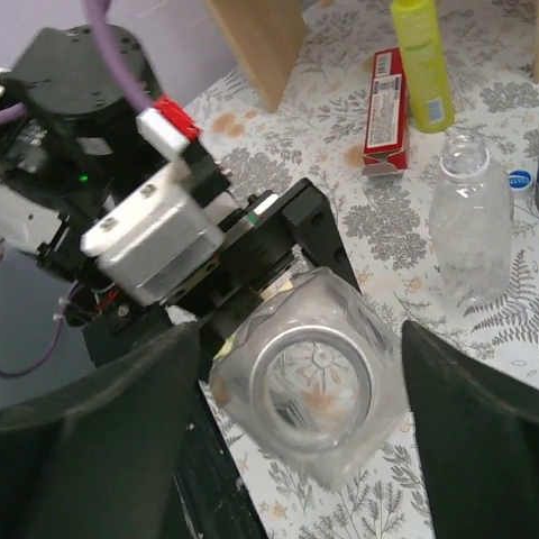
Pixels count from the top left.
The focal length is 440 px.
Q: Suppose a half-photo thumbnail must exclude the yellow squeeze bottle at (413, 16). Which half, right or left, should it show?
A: Left.
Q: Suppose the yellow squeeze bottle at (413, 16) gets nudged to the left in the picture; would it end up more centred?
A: Yes.
